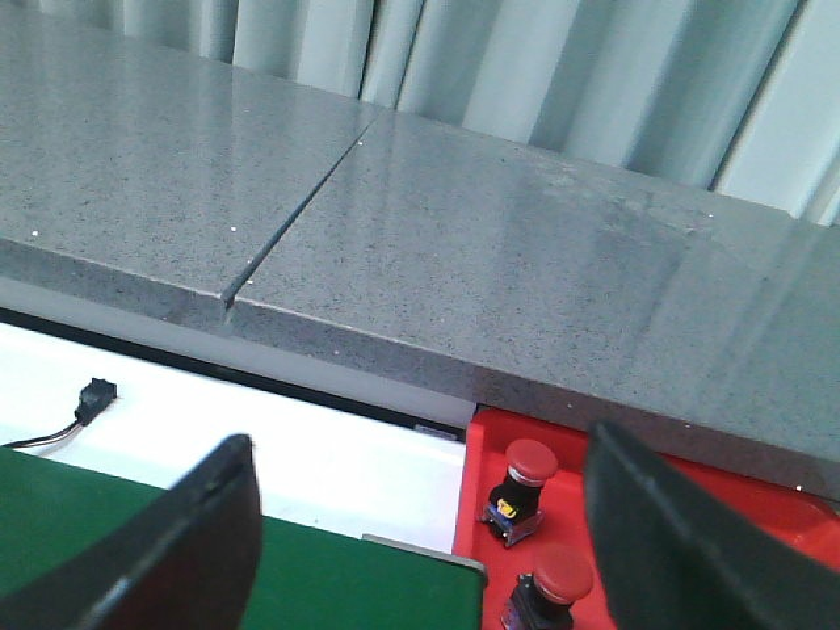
Measured sideways from the fingers, the position of the red button at pixel <561, 567> is 83 mm to the right.
In the gripper's forward direction, the gap from the tips to the red button at pixel <561, 567> measures 213 mm.
In the gripper's frame, the red button at pixel <561, 567> sits relative to its pointing line, up or down, at 217 mm down.
